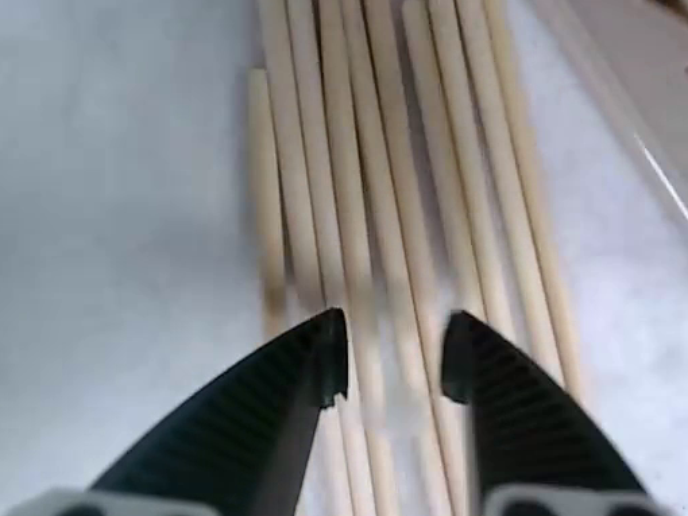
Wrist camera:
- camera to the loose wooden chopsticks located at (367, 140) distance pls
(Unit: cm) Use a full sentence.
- From the viewpoint of this photo, the loose wooden chopsticks located at (367, 140) is 12.9 cm away.
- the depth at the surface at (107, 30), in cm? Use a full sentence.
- The camera is separated from the surface at (107, 30) by 12.1 cm.
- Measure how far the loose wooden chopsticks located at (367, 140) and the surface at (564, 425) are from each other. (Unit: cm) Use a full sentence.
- The straight-line distance between the loose wooden chopsticks located at (367, 140) and the surface at (564, 425) is 6.9 cm.
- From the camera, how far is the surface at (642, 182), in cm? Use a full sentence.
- Measured from the camera, the surface at (642, 182) is 13.8 cm away.
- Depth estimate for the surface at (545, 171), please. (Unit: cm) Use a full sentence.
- The surface at (545, 171) appears at a camera distance of 13.6 cm.
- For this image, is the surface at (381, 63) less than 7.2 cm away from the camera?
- no
